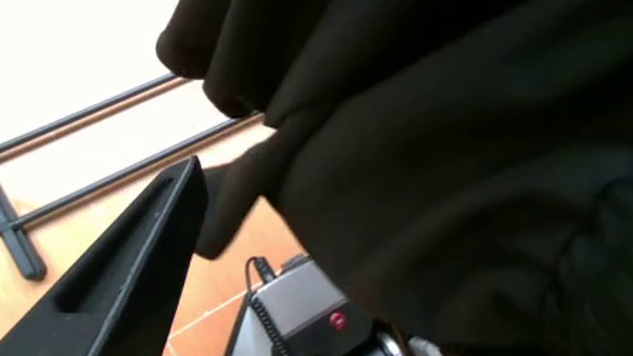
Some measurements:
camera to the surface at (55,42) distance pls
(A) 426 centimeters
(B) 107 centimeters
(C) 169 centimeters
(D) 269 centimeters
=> (B) 107 centimeters
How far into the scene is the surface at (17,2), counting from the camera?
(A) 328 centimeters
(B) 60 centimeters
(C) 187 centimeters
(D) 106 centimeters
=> (D) 106 centimeters
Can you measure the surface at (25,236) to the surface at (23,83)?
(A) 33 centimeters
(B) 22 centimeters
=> (A) 33 centimeters
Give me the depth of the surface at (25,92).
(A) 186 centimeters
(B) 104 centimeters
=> (B) 104 centimeters
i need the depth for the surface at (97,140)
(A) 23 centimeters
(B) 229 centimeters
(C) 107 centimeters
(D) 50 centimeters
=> (C) 107 centimeters
